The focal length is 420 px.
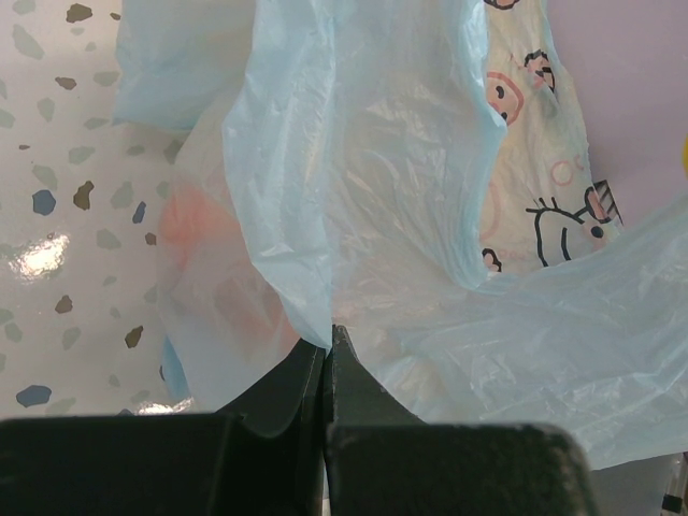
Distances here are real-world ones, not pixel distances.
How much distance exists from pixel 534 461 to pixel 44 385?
29.0 cm

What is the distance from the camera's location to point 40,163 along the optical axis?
0.25 m

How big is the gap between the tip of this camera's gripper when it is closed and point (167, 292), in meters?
0.17

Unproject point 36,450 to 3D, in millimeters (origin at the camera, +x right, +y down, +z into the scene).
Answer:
(-24, 15, 32)

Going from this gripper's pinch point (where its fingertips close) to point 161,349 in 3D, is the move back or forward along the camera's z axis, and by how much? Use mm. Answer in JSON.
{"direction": "forward", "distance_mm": 134}

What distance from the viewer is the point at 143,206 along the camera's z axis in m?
0.29

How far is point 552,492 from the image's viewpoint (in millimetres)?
30

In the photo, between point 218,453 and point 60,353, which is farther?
point 60,353

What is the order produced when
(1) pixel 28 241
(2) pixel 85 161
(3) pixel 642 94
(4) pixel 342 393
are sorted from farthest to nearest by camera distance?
(3) pixel 642 94, (2) pixel 85 161, (1) pixel 28 241, (4) pixel 342 393

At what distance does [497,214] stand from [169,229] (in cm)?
43.1

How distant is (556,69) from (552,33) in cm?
6.6

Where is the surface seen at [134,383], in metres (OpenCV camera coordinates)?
(-0.140, 0.079, 0.270)

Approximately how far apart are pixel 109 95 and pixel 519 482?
0.34 metres

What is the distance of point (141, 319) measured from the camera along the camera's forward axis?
0.908ft

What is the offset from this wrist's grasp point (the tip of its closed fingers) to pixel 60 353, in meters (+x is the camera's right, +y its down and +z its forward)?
(-0.165, 0.030, 0.100)

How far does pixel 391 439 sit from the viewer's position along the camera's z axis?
33 millimetres

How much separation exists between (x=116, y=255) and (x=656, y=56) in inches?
31.60

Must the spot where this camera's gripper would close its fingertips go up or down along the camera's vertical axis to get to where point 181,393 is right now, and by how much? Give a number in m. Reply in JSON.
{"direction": "down", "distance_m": 0.067}

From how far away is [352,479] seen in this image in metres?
0.03

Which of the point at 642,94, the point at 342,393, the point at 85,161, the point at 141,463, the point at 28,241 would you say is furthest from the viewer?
the point at 642,94

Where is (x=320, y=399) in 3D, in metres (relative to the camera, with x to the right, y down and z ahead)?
(-0.007, 0.030, 0.091)

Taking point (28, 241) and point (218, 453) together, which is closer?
point (218, 453)

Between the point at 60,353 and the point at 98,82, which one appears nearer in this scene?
the point at 60,353

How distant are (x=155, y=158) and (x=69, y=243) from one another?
0.08 m

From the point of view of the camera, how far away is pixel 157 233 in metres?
0.29

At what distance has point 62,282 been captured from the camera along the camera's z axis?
0.25 meters

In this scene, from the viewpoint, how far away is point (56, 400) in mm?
243
